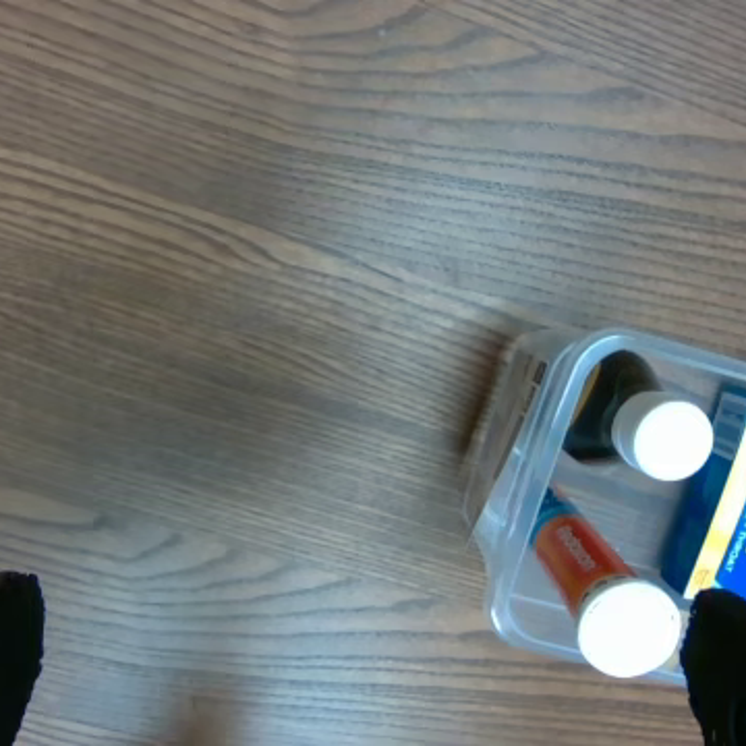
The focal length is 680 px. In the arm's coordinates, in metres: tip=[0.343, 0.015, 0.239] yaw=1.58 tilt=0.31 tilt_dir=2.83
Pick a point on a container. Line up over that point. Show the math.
Container: pixel (628, 504)
Where the gripper would land: (309, 363)
Gap right in the image ≈ 0.174 m
Gap up in the image ≈ -0.080 m
Image right, in the arm's axes = (cos(yaw), sin(yaw)) = (cos(1.58), sin(1.58)) = (-0.009, 1.000)
Image up, in the arm's axes = (-sin(yaw), cos(yaw)) = (-1.000, -0.009)
Move = gap right × image right + gap up × image up = 0.174 × (-0.009, 1.000) + (-0.080) × (-1.000, -0.009) = (0.078, 0.175) m
Target = tip + move = (0.343, 0.015) + (0.078, 0.175) = (0.421, 0.190) m
Distance to move = √(0.078² + 0.175²) = 0.192 m
Lined up to begin with (within 0.02 m)? 0.192 ≥ 0.02, so no
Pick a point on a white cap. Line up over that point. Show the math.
White cap: pixel (660, 425)
Where the gripper would land: (309, 363)
Gap right in the image ≈ 0.121 m
Gap up in the image ≈ -0.006 m
Image right, in the arm's axes = (cos(yaw), sin(yaw)) = (cos(1.58), sin(1.58)) = (-0.009, 1.000)
Image up, in the arm's axes = (-sin(yaw), cos(yaw)) = (-1.000, -0.009)
Move = gap right × image right + gap up × image up = 0.121 × (-0.009, 1.000) + (-0.006) × (-1.000, -0.009) = (0.005, 0.121) m
Target = tip + move = (0.343, 0.015) + (0.005, 0.121) = (0.348, 0.136) m
Distance to move = √(0.005² + 0.121²) = 0.121 m
Lined up to begin with (within 0.02 m)? 0.121 ≥ 0.02, so no
